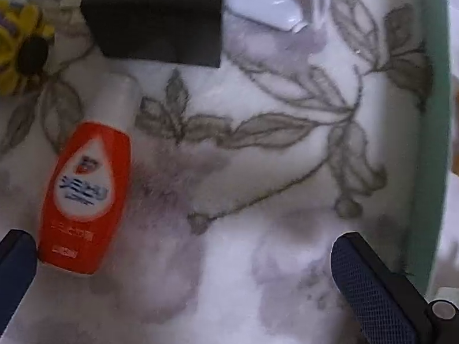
> If this photo were rotated 180 degrees, which would then sit nearer the top edge, the multicoloured sunflower toy or the orange bottle at (86, 192)? Format: JSON
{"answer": "the orange bottle"}
> If the picture were mirrored top-to-bottom, would the orange bottle at (86, 192) then sit nearer the bottom edge than the multicoloured sunflower toy? Format: JSON
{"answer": "no"}
> To correct an aim that landed on the multicoloured sunflower toy when the orange bottle at (86, 192) was the target, which way in the image should it move, right or left? Format: JSON
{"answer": "right"}
> If a scanner read the photo column by column starting from the right, which would it reach first: the multicoloured sunflower toy or the orange bottle at (86, 192)? Format: JSON
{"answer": "the orange bottle"}
